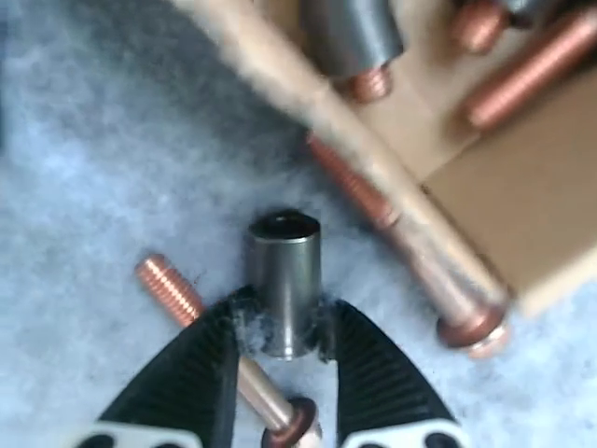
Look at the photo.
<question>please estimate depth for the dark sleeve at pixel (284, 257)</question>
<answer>It's about 9.7 cm away.</answer>
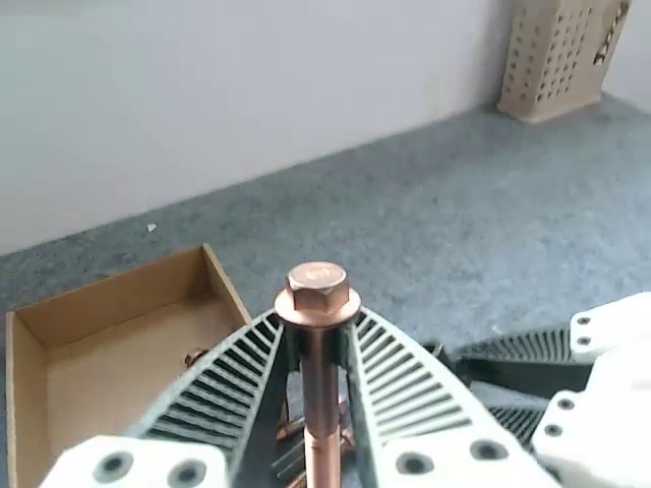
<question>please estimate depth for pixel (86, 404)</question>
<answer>It's about 32.7 cm away.</answer>
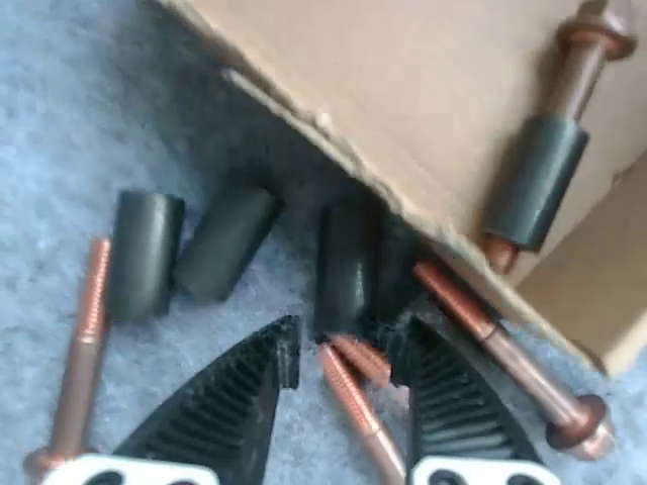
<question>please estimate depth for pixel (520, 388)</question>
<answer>It's about 13.6 cm away.</answer>
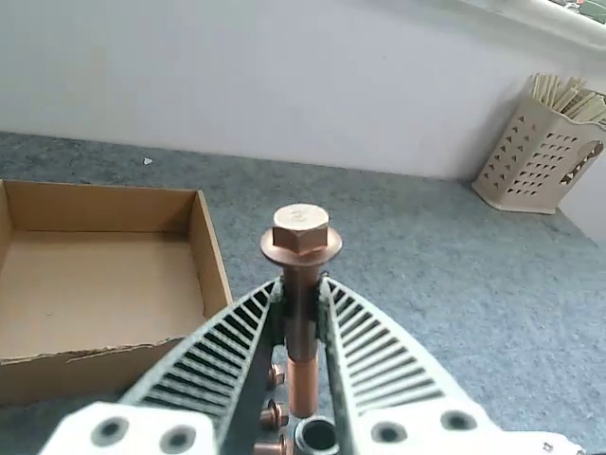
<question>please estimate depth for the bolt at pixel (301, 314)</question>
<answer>It's about 12.7 cm away.</answer>
